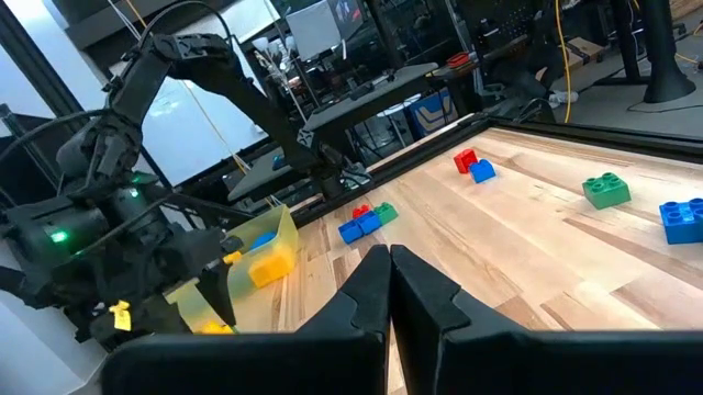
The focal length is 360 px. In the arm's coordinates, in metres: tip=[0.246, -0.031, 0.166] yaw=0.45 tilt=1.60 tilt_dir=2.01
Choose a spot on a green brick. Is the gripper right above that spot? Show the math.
Green brick: at (606, 191)
Where the gripper would land: below the picture
Error right in the picture: about 0.196 m
Error up in the picture: about 0.249 m
Picture right, in the arm's axes = (cos(yaw), sin(yaw)) = (cos(0.45), sin(0.45)) = (0.900, 0.435)
Picture up, in the arm's axes = (-sin(yaw), cos(yaw)) = (-0.435, 0.900)
Move = error right * picture right + error up * picture up = 0.196 * (0.900, 0.435) + 0.249 * (-0.435, 0.900) = (0.068, 0.309) m
Goal = tip + move = (0.246, -0.031) + (0.068, 0.309) = (0.314, 0.278) m
Distance to move = sqrt(0.068^2 + 0.309^2) = 0.316 m
Lined up (within 0.02 m)? 0.316 >= 0.02, so no
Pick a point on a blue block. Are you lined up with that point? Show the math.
Blue block: at (682, 214)
Where the gripper would land: below the picture
Error right in the picture: about 0.206 m
Error up in the picture: about 0.171 m
Picture right, in the arm's axes = (cos(yaw), sin(yaw)) = (cos(0.45), sin(0.45)) = (0.900, 0.435)
Picture up, in the arm's axes = (-sin(yaw), cos(yaw)) = (-0.435, 0.900)
Move = error right * picture right + error up * picture up = 0.206 * (0.900, 0.435) + 0.171 * (-0.435, 0.900) = (0.111, 0.244) m
Goal = tip + move = (0.246, -0.031) + (0.111, 0.244) = (0.357, 0.213) m
Distance to move = sqrt(0.111^2 + 0.244^2) = 0.268 m
Lined up (within 0.02 m)? 0.268 >= 0.02, so no
